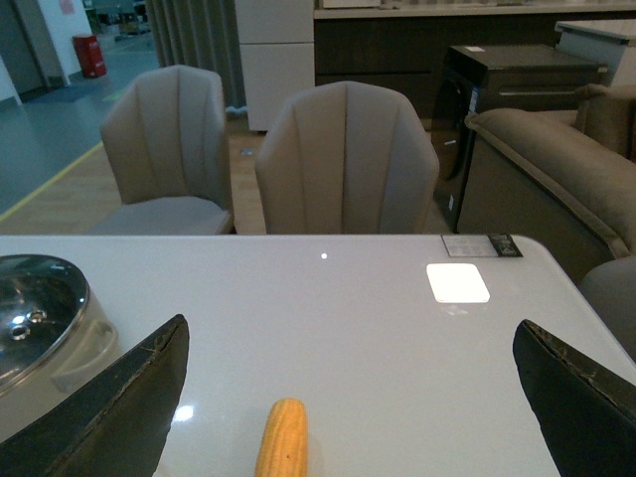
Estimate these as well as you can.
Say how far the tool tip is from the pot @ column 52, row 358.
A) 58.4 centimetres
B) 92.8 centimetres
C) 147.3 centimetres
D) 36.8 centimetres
D
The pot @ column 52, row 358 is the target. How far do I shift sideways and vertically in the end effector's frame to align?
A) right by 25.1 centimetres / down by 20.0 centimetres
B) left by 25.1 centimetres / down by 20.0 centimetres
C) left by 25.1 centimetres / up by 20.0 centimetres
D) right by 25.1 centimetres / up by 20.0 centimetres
B
